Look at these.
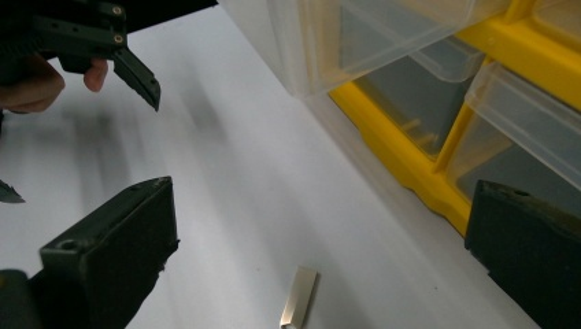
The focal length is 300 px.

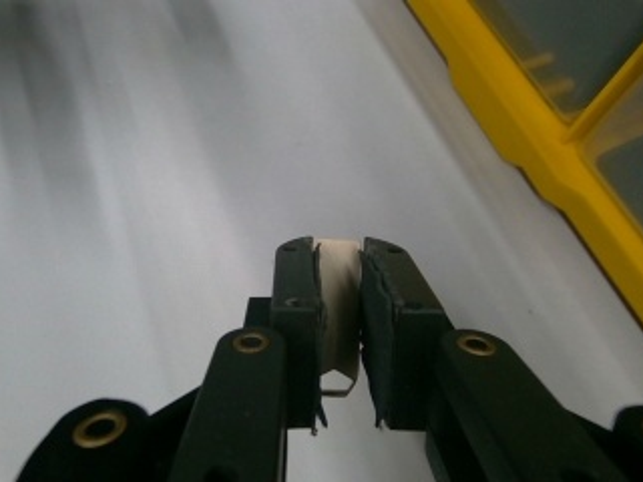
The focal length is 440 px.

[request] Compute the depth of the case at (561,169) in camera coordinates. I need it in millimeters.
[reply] 175 mm.
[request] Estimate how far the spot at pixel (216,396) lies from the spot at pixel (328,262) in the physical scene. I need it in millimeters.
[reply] 45 mm.
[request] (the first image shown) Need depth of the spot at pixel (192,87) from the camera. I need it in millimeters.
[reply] 308 mm.
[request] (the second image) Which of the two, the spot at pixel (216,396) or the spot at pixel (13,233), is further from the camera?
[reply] The spot at pixel (13,233).
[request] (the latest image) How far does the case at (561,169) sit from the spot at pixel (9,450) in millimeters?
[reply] 238 mm.
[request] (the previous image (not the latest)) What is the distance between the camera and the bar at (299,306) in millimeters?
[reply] 170 mm.
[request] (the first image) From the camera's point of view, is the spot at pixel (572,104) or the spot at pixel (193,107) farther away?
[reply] The spot at pixel (193,107).
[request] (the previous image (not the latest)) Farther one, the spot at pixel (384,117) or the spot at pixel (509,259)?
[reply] The spot at pixel (384,117).
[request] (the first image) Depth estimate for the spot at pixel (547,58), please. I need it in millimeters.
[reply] 98 mm.
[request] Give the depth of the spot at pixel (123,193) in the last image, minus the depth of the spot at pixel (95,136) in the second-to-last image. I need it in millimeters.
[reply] -79 mm.
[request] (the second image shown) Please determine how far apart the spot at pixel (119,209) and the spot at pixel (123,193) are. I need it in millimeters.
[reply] 8 mm.
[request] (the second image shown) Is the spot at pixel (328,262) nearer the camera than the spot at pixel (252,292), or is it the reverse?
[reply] The spot at pixel (328,262).
